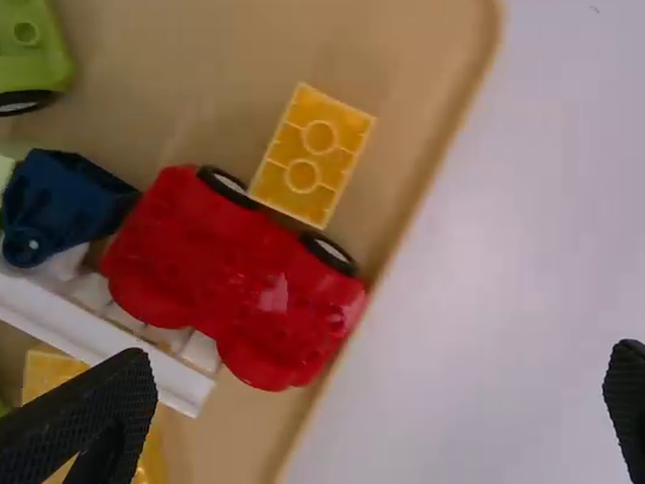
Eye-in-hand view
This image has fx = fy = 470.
Left/right offset of the small yellow brick with respect to the end effector?
A: 3 cm to the left
B: 3 cm to the right

A

Give the depth of the small yellow brick relative to the camera.
A: 10 cm
B: 18 cm

B

I'm trying to aim at the tan tray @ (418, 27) — tell me the sideways and up/down shift.
A: 2 cm to the right and 5 cm up
B: 2 cm to the right and 5 cm down

A

The red vehicle: left or right of the hand?
A: right
B: left

B

